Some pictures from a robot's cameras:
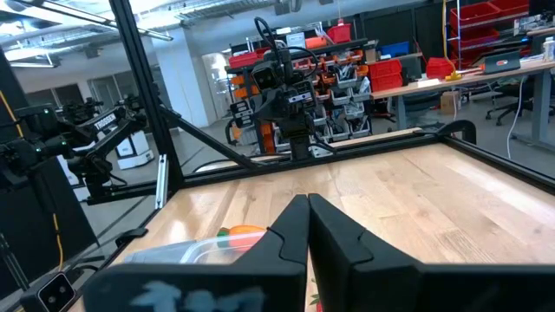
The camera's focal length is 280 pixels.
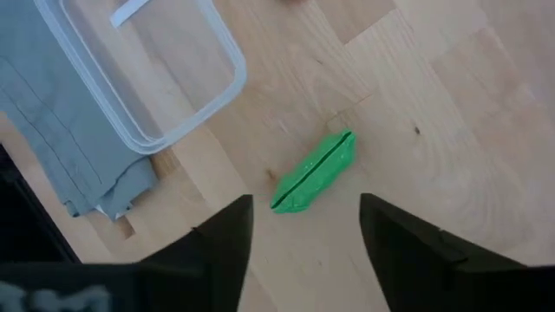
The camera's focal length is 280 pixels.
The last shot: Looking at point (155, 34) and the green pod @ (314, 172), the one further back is point (155, 34).
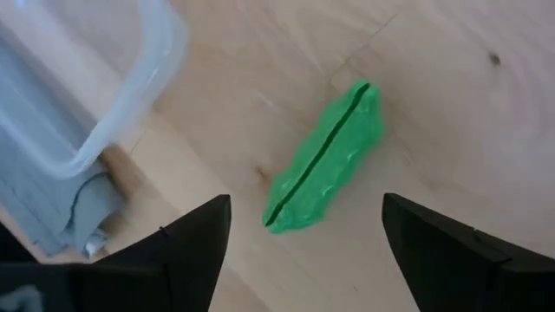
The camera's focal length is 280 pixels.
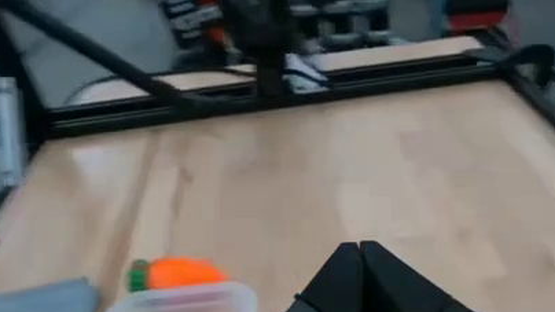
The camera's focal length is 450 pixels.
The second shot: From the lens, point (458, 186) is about twenty-three centimetres away.
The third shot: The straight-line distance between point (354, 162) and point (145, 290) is ten centimetres.
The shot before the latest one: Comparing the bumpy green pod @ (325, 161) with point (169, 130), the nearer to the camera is the bumpy green pod @ (325, 161).
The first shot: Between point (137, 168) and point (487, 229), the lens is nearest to point (487, 229).
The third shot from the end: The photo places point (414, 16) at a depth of twenty-two centimetres.
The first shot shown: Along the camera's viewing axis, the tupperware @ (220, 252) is forty centimetres out.
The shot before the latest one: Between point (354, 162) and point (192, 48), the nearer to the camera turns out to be point (354, 162).
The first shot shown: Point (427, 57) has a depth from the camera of three hundred sixty-four centimetres.
